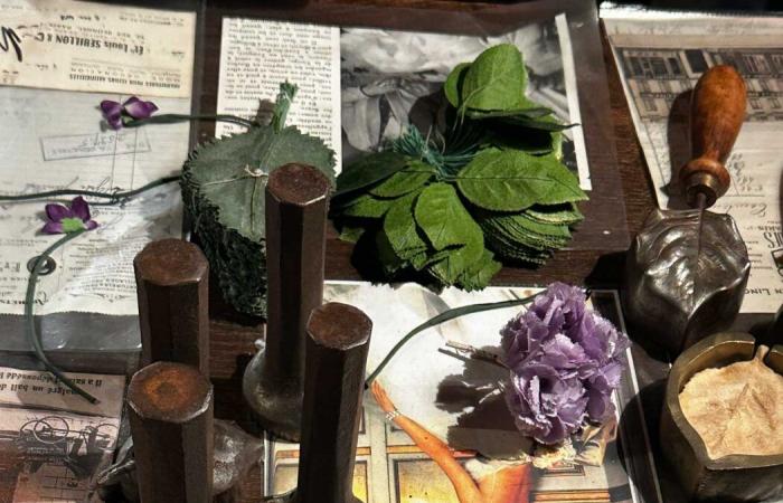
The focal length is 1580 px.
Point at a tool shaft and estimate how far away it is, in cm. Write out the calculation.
Pixel: (173, 303)
Edges: (167, 239), (179, 362)
Size in pixels = √((179 - 167)² + (362 - 239)²) = 124 px
Actual size ≈ 6.3 cm
Distance = focal length · actual size / size in pixels = 1580 · 6.3 / 124 = 80.3 cm
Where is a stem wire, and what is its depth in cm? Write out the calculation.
Pixel: (443, 320)
Edges: (365, 380), (535, 295)
Size in pixels = √((535 - 365)² + (380 - 295)²) = 190 px
Actual size ≈ 12.2 cm
Distance = focal length · actual size / size in pixels = 1580 · 12.2 / 190 = 101.5 cm
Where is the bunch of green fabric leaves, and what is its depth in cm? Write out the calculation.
Pixel: (465, 184)
Edges: (356, 261), (555, 117)
Size in pixels = √((555 - 356)² + (261 - 117)²) = 246 px
Actual size ≈ 16.0 cm
Distance = focal length · actual size / size in pixels = 1580 · 16.0 / 246 = 102.8 cm
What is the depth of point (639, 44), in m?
1.187
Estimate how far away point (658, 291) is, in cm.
99.2
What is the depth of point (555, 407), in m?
0.938
